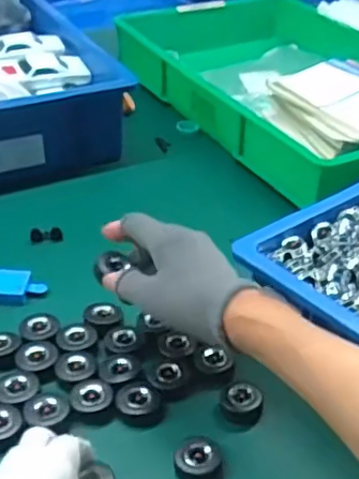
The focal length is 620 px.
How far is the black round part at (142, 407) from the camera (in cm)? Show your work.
Edge pixels: (114, 404), (162, 404)
Real size ~ 4.2 cm
Size in the image = 162 - 114 = 48 px
Distance = focal length * real size / size in the image = 620 * 4.2 / 48 = 54.2 cm
